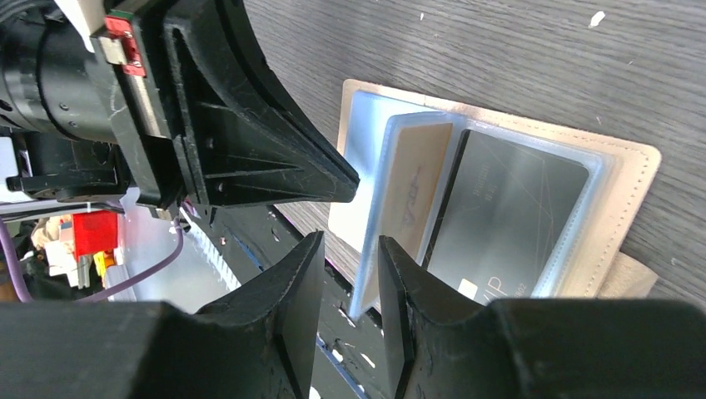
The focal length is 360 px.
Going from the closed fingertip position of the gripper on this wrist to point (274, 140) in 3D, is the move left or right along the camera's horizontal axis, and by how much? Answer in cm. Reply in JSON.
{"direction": "left", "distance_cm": 3.4}

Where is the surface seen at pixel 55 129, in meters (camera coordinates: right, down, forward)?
(-0.130, -0.031, 0.155)

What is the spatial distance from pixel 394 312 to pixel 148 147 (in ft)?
0.408

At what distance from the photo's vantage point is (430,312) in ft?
0.217

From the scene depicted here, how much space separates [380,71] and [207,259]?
12.49 inches

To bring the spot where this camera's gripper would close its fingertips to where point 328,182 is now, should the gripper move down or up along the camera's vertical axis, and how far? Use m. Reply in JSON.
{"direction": "up", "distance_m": 0.027}

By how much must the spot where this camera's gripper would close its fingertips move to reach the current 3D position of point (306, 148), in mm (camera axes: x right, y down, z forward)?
(-21, -43, 28)

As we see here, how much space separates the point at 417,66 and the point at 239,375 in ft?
0.572

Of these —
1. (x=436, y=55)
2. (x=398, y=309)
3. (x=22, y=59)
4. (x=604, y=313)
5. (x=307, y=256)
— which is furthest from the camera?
(x=436, y=55)

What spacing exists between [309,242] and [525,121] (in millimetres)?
104

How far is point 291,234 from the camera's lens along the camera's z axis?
29.6 centimetres

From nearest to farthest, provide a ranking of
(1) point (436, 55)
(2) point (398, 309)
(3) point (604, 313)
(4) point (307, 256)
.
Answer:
(3) point (604, 313), (2) point (398, 309), (4) point (307, 256), (1) point (436, 55)

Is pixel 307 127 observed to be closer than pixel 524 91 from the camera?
No

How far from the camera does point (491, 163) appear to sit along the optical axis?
16.2 centimetres

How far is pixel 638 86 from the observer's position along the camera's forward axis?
12.7 centimetres

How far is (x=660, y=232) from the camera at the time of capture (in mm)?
129

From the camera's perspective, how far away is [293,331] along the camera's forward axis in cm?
8.4

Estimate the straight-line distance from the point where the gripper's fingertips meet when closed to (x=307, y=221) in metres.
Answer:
0.134

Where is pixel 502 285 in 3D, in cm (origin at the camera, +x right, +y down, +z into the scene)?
(6.9, 3.9, 16.7)

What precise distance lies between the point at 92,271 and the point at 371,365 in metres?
1.367

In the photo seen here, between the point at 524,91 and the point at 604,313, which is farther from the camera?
the point at 524,91

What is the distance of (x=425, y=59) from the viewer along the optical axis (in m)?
0.186

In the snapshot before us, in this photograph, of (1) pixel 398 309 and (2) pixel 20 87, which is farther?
(2) pixel 20 87

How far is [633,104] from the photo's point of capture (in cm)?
12.9

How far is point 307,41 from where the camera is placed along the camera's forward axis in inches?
9.79

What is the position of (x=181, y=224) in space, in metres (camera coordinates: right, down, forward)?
(-0.227, 0.030, 0.468)

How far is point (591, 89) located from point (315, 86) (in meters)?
0.167
